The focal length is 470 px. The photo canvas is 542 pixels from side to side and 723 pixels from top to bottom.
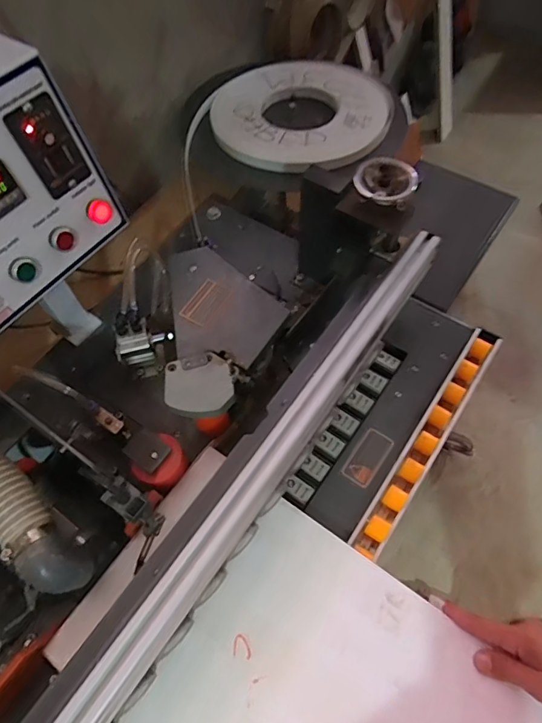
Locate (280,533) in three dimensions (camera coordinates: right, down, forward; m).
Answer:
(0.012, 0.207, 0.567)

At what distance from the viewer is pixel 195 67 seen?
1.085m

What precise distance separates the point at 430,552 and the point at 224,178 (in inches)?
42.78

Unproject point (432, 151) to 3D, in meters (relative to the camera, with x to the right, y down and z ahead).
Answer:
(0.730, -0.949, 2.125)

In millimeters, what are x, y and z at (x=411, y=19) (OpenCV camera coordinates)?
(506, -1231, 1689)

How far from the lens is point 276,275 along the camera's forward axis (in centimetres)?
80.5

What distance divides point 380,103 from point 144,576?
3.156 feet

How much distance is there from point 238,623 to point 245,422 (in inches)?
9.81

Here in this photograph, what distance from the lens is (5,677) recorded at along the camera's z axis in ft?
1.581

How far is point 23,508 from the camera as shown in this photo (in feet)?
1.640

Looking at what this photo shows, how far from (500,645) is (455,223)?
30.85 inches

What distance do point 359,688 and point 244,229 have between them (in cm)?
70.4

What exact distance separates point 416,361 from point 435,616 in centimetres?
33.8

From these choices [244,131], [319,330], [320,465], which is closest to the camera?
[320,465]

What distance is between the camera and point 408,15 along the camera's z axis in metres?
1.669

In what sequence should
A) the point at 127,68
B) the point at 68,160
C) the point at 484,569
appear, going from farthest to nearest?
the point at 484,569 > the point at 127,68 > the point at 68,160

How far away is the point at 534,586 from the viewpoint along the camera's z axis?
4.051 feet

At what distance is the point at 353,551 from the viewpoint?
0.551 m

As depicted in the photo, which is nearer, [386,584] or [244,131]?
[386,584]

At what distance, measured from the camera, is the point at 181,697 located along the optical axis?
1.599 feet

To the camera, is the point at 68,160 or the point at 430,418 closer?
the point at 68,160

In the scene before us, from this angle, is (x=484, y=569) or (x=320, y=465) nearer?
(x=320, y=465)

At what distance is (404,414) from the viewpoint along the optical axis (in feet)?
2.188
